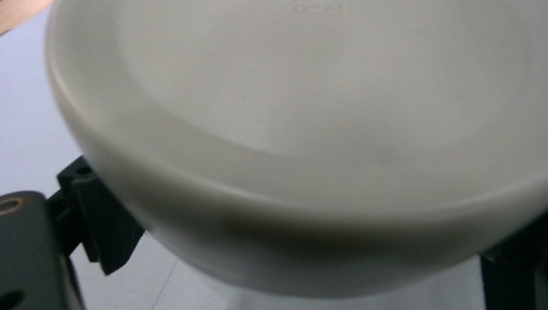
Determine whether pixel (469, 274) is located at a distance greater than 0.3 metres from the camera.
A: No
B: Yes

A

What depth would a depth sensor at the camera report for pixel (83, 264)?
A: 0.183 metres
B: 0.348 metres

A

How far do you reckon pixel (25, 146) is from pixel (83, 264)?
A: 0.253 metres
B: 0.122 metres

B

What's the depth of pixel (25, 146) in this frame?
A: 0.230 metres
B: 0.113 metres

A

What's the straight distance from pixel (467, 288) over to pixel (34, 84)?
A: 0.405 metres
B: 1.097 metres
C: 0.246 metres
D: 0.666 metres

A

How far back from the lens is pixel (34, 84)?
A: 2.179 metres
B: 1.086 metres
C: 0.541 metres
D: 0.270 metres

D

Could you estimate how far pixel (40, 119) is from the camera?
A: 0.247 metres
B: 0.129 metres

A

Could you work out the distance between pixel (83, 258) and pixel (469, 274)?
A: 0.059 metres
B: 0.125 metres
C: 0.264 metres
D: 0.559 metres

C

